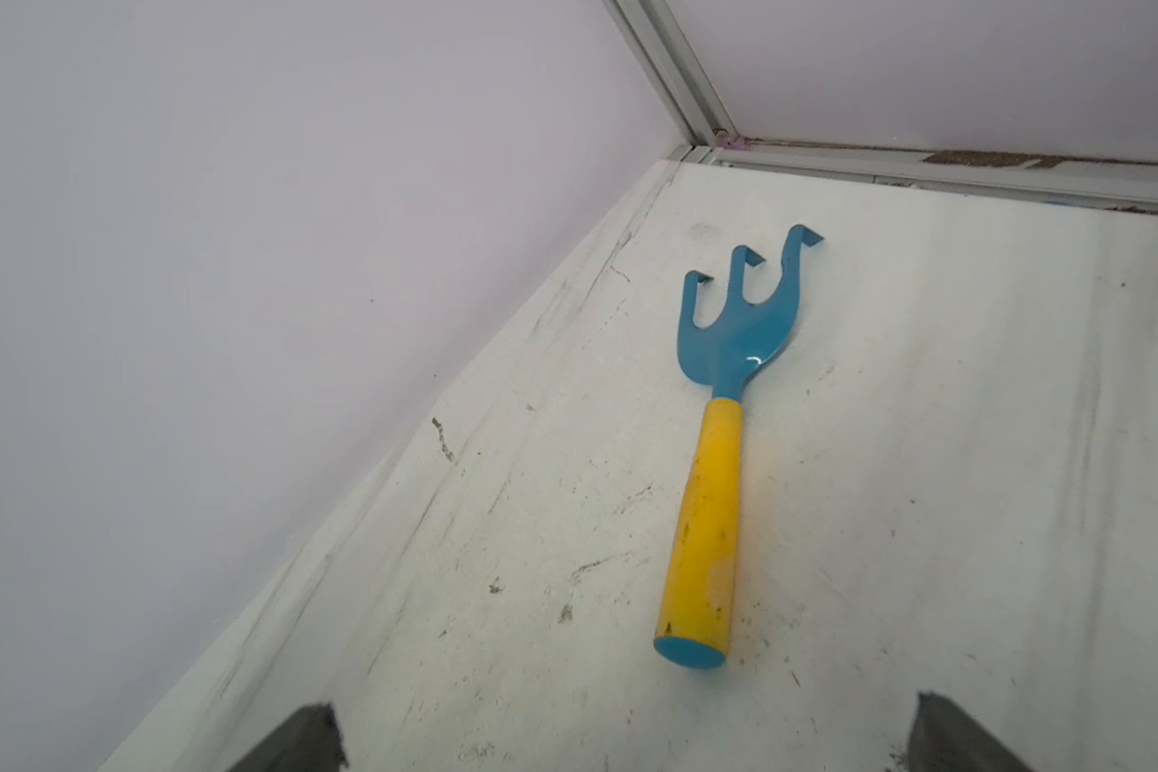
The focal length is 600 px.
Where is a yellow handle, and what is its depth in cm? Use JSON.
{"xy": [693, 629], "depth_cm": 20.1}
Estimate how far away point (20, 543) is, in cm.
43.1
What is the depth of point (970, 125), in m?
0.342
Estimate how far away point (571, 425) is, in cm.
35.6
